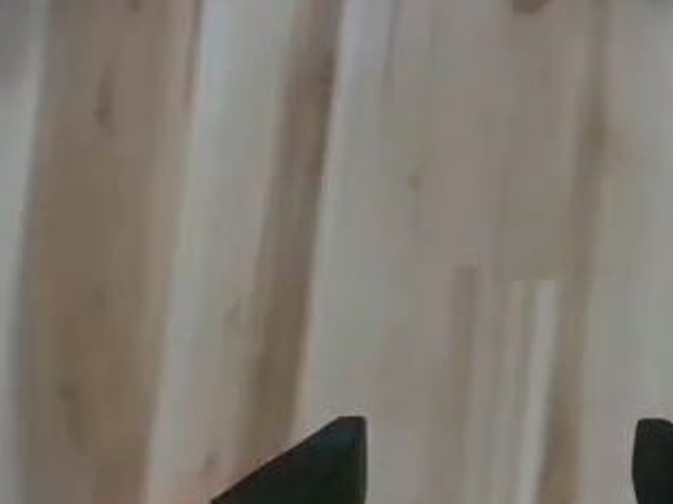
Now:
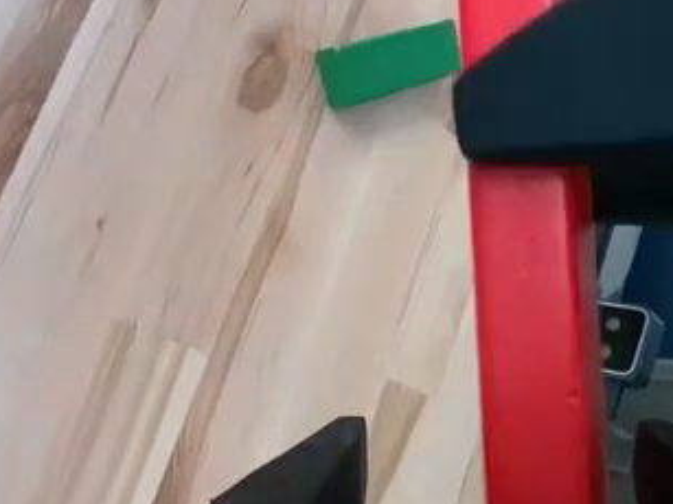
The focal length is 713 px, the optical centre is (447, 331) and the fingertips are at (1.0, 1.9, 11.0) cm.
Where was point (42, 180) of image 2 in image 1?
[353, 149]
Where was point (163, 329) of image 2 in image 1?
[505, 267]
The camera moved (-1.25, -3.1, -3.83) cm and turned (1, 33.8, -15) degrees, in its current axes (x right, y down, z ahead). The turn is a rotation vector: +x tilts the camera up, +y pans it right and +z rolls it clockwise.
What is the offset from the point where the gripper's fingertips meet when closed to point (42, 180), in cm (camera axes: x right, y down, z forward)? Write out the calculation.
Match in image 1: (353, 149)
Lens distortion: small
Without the rotation = (353, 149) rotated by (-1, -33.8, 15) degrees = (-96, 23)
Disparity in y = 23 - 180 = -157 px
Pixels from centre = 23 - 331 = -308 px
Depth = (focal length × move down - pixels from centre × move ahead) / disparity = (713 × (-3.1) - (-308) × (-3.83)) / (-157) = (-2210.3 - 1179.64) / (-157) = -3389.94 / (-157) = 21.6 cm
Right of the camera = (x - centre x) × depth / focal length = (42 - 447) × 21.6 / 713 = -12.3 cm
Down from the camera = (y - centre y) × depth / focal length = (180 - 331) × 21.6 / 713 = -4.6 cm
From the fingertips = (right, down, depth) - fingertips = (-12.3, -4.6, 21.6) - (1.0, 1.9, 11.0) = (-13.3, -6.5, 10.6) cm
Between the fingers? no
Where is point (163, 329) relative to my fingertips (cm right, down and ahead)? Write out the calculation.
Match in image 1: (505, 267)
Lens distortion: small
Without the rotation = (505, 267) rotated by (-1, -33.8, 15) degrees = (72, 230)
Disparity in y = 230 - 329 = -99 px
Pixels from centre = 230 - 331 = -101 px
Depth = (focal length × move down - pixels from centre × move ahead) / disparity = (713 × (-3.1) - (-101) × (-3.83)) / (-99) = (-2210.3 - 386.83) / (-99) = -2597.13 / (-99) = 26.2 cm
Right of the camera = (x - centre x) × depth / focal length = (163 - 447) × 26.2 / 713 = -10.4 cm
Down from the camera = (y - centre y) × depth / focal length = (329 - 331) × 26.2 / 713 = -0.1 cm
From the fingertips = (right, down, depth) - fingertips = (-10.4, -0.1, 26.2) - (1.0, 1.9, 11.0) = (-11.4, -2.0, 15.2) cm
Between the fingers? no
